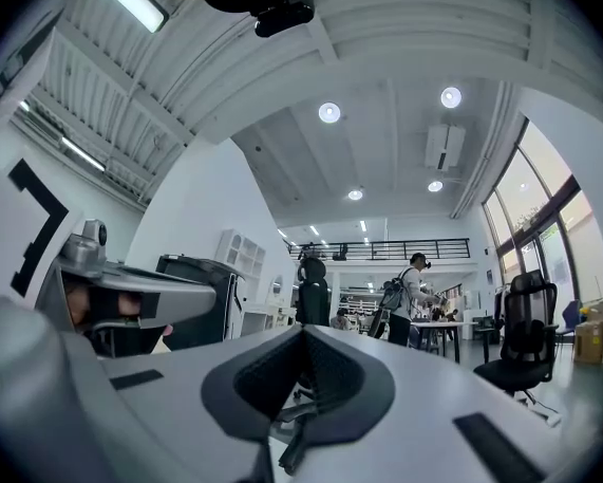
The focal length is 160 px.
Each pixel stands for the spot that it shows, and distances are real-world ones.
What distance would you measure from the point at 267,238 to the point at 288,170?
11.713ft

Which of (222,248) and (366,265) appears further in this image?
(366,265)

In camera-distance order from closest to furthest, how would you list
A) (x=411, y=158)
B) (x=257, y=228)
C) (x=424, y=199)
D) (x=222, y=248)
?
1. (x=222, y=248)
2. (x=257, y=228)
3. (x=411, y=158)
4. (x=424, y=199)

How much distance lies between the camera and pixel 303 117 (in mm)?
4122

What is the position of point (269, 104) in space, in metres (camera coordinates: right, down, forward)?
(-0.281, -1.216, 1.148)

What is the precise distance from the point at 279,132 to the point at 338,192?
3.311 m

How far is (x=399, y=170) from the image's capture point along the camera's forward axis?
4.861 metres

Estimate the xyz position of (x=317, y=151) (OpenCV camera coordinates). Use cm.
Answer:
(54.3, -311.6, 509.8)

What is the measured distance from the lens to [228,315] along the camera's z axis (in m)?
1.169

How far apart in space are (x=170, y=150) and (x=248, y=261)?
91.31 inches

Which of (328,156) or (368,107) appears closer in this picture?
(368,107)

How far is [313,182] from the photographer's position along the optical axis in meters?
6.319

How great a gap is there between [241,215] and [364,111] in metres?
4.331

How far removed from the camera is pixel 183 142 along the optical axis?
1.561m

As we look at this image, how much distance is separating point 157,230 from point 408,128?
5985 millimetres

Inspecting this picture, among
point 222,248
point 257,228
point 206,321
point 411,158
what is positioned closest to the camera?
point 206,321

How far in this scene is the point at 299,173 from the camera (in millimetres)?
6066

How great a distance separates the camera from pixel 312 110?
3.873 meters

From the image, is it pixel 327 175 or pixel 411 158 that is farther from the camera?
pixel 327 175

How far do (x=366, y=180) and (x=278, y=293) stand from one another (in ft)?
16.679

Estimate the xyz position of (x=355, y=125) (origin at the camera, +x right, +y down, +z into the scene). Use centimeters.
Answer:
(158.7, -346.2, 400.6)

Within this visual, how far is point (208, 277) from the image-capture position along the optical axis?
3.430ft

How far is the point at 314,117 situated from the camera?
13.371 ft
